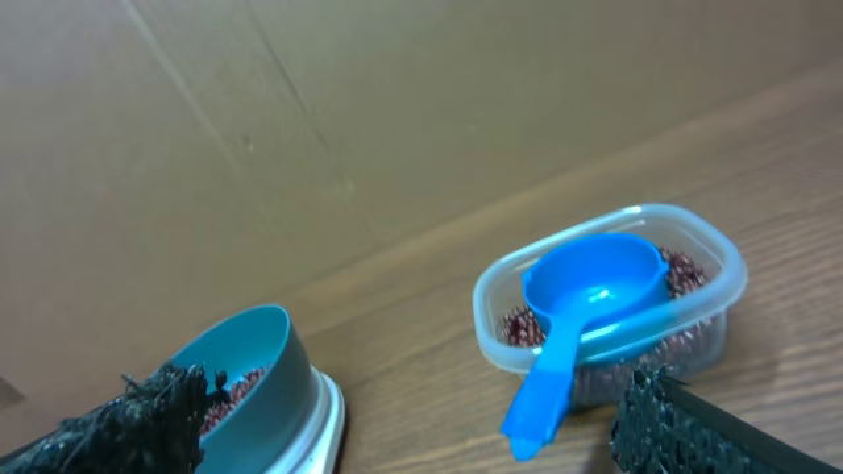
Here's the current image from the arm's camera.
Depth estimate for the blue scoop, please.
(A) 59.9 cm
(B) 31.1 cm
(B)
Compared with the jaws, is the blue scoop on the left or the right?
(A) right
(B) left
(A)
